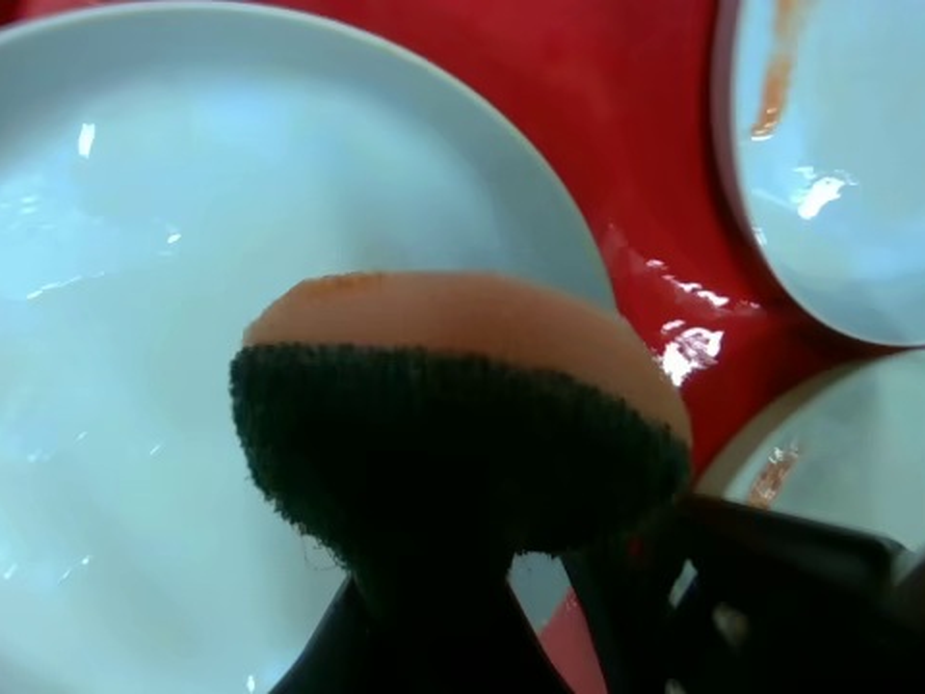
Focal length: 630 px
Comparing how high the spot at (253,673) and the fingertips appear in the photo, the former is lower.
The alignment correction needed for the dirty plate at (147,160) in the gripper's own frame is 63 millimeters to the left and 49 millimeters up.
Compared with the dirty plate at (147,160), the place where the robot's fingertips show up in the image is lower.
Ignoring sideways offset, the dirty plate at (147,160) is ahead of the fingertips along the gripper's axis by 73 millimeters.
